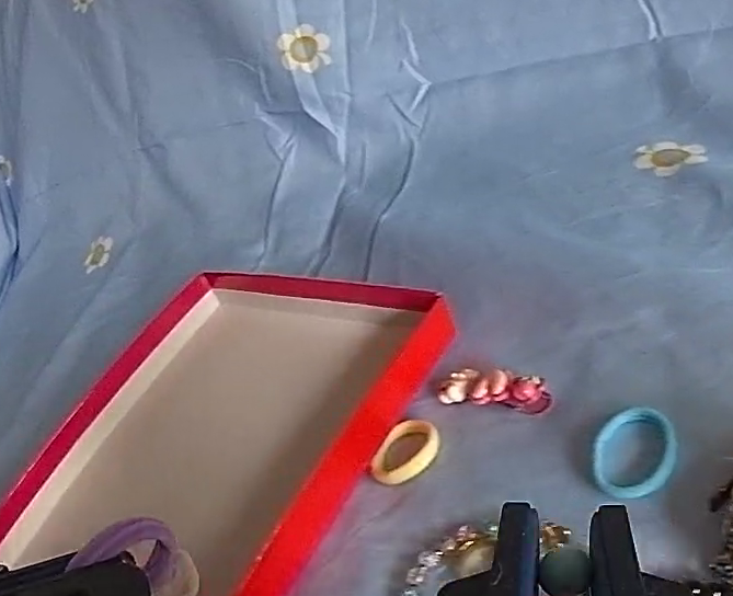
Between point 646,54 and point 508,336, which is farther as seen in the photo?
point 646,54

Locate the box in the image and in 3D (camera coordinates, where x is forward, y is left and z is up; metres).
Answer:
(311, 513), at (0.279, 0.026, -0.090)

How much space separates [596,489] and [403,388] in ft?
0.37

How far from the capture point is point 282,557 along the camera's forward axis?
0.27 m

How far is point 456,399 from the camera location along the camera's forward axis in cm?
31.9

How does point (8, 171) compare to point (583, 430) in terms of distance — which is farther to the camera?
point (8, 171)

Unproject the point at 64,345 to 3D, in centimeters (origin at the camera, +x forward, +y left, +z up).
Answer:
(60.3, 29.5, -3.9)

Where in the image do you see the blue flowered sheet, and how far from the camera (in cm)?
(651,58), 43.2 cm

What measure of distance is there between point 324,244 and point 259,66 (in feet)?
0.62

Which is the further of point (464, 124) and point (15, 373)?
point (15, 373)

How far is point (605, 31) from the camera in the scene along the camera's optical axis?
45.6 cm

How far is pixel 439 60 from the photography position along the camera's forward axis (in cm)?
52.5

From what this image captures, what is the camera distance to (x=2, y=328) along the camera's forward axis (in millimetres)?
744

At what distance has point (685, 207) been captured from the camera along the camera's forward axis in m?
0.34

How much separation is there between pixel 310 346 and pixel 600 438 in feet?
0.66

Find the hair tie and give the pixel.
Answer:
(156,533)

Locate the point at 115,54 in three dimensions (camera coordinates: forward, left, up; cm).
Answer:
(67.5, 28.9, 26.2)

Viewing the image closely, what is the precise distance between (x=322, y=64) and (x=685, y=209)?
342mm

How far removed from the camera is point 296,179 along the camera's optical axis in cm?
58.1

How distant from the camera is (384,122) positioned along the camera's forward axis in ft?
1.80
